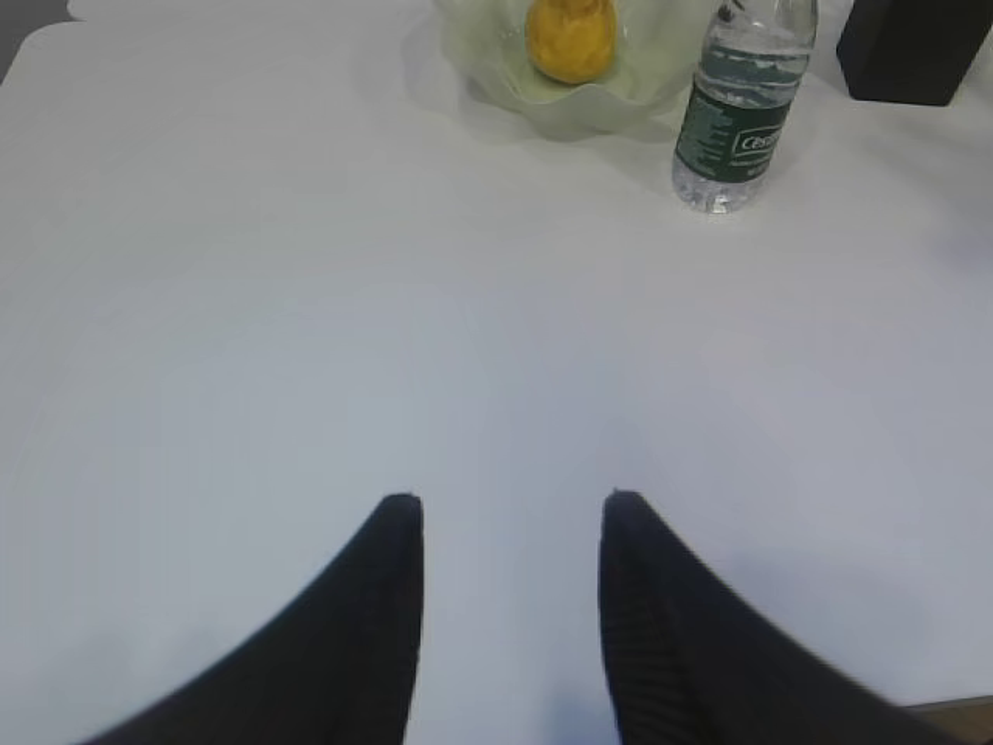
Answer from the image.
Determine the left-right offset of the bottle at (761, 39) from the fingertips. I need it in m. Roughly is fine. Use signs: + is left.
-0.14
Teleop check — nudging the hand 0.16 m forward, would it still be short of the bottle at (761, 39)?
yep
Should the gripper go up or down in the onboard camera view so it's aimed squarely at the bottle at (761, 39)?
up
